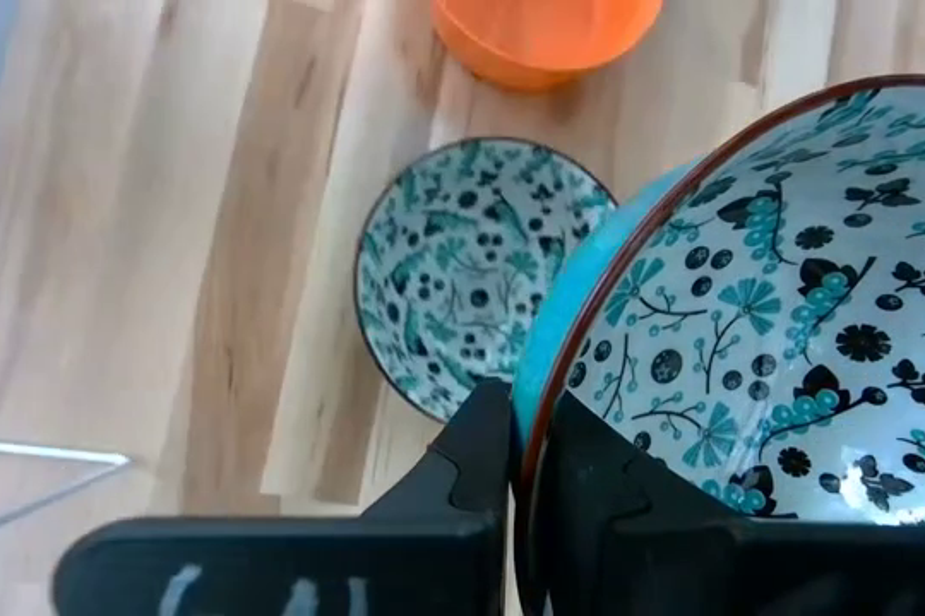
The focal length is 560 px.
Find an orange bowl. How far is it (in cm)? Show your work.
Position in the image: (526, 43)
Edge pixels: (446, 45), (632, 45)
Apparent span = 632 − 446 = 186 px
Physical span ≈ 8.7 cm
Depth = focal length × physical span / apparent span = 560 × 8.7 / 186 = 26.2 cm
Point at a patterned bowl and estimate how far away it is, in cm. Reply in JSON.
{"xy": [489, 211], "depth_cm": 26.2}
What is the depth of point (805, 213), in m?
0.124
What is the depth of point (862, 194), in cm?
11.7
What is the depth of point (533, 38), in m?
0.288
